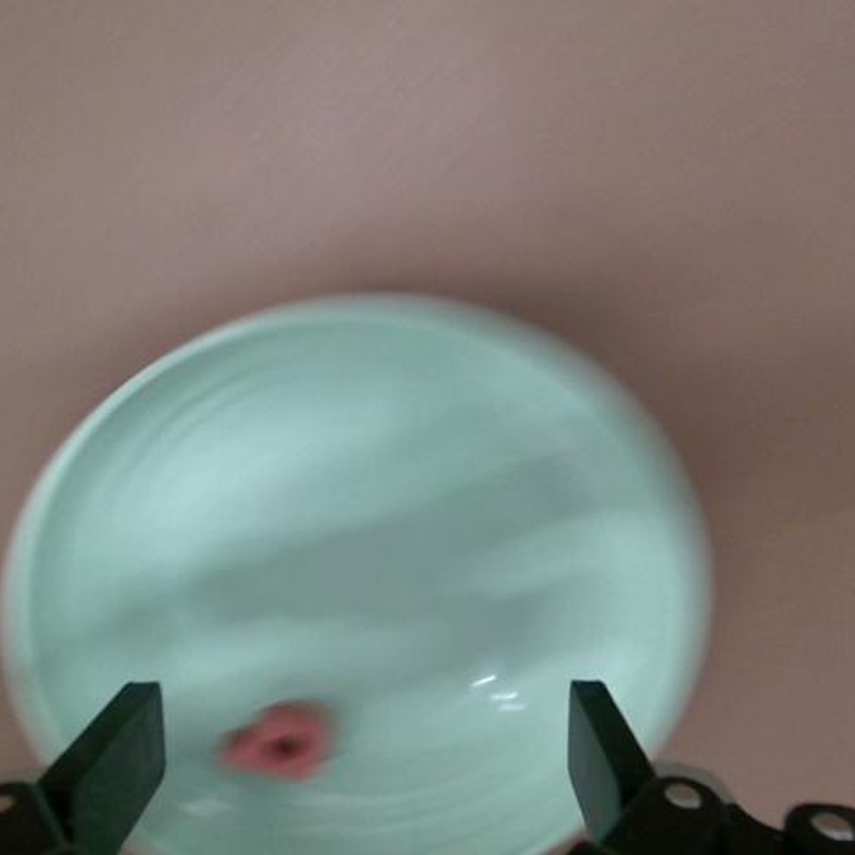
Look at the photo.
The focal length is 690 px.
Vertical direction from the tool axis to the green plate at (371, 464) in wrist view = up
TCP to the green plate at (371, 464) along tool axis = 4 cm
